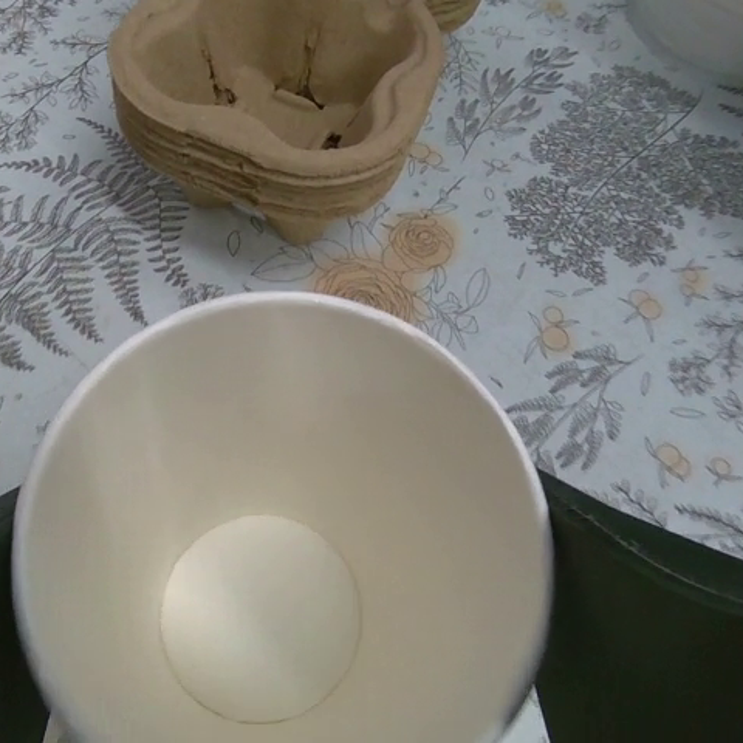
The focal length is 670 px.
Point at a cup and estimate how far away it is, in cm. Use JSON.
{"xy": [284, 530], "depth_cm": 15.7}
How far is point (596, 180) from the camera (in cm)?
30.7
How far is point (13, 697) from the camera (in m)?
0.10
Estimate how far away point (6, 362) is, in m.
0.23
